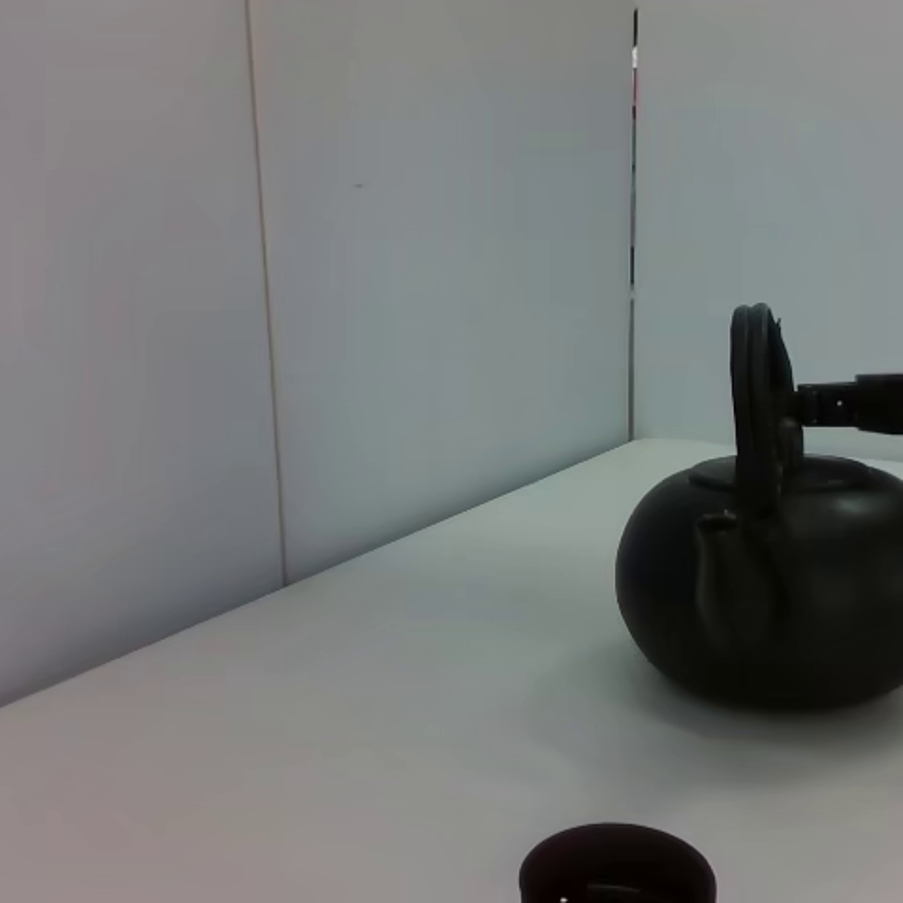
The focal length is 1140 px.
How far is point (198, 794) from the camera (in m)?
0.413
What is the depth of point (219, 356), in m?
0.582
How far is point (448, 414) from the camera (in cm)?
75.1
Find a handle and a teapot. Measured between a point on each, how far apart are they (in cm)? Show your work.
Handle: pixel (753, 377), depth ≈ 42.2 cm
Teapot: pixel (789, 586), depth ≈ 41.7 cm
Offset in the image plane ≈ 7.7 cm
Depth offset = 42.2 − 41.7 = 0.5 cm
Straight-line distance = √(offset in the image plane² + depth offset²) = √(7.7² + 0.5²) = 7.7 cm
